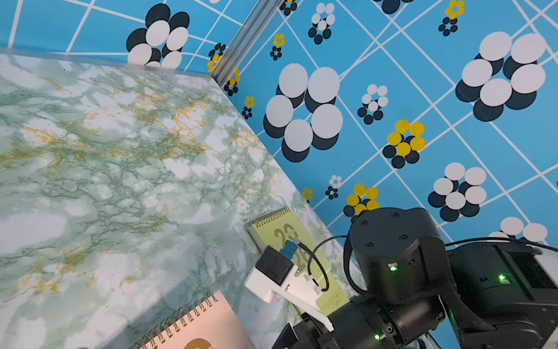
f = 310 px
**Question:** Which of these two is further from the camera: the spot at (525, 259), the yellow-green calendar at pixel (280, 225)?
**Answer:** the yellow-green calendar at pixel (280, 225)

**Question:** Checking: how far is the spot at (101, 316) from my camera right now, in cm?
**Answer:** 27.9 centimeters

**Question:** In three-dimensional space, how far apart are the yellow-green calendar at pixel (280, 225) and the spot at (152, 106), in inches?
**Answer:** 12.4 inches

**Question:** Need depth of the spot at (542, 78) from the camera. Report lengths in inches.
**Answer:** 24.4 inches

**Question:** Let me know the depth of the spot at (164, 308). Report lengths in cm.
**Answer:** 33.2 centimeters

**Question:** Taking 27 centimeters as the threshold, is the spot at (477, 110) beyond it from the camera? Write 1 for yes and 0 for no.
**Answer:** 1

